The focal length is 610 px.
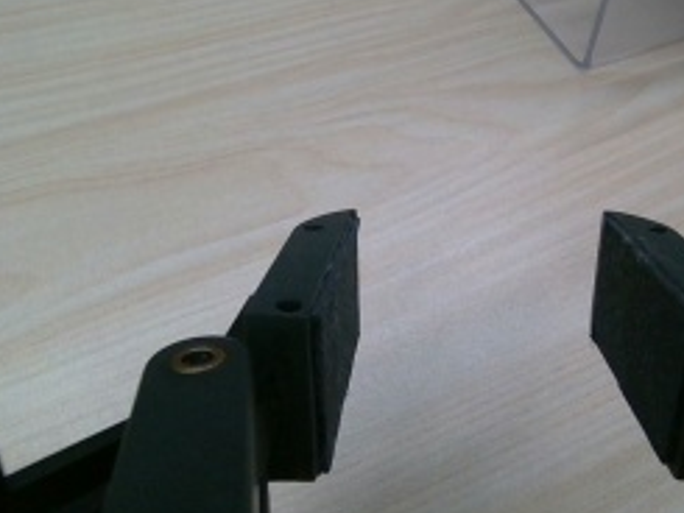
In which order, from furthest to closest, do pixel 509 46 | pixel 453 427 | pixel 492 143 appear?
pixel 509 46, pixel 492 143, pixel 453 427

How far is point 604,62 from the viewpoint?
0.201 m

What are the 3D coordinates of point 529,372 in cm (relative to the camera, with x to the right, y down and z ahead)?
(4.6, 2.9, 14.4)

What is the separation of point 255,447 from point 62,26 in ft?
0.706

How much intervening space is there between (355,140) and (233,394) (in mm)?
133

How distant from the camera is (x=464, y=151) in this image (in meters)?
0.186

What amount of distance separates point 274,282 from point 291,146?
0.111 metres

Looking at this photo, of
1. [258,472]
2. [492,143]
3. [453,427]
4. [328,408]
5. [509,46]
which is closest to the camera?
[258,472]

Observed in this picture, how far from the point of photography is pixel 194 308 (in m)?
0.162

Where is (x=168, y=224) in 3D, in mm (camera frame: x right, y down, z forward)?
(-47, -9, 178)

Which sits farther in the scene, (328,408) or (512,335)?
(512,335)

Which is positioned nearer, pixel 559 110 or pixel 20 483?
pixel 20 483

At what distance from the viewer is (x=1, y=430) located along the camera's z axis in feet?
0.488

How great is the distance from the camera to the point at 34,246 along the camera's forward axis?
6.97 inches

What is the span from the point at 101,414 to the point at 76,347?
0.020 meters

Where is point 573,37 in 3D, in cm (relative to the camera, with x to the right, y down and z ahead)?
(8.4, -8.0, 20.9)

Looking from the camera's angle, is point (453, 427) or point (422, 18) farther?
point (422, 18)

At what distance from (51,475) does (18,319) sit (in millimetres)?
107

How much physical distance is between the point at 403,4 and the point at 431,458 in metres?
0.170

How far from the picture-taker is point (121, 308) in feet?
0.538

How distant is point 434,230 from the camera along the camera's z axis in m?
0.170

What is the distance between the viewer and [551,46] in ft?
0.692

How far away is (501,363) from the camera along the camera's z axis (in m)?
0.146
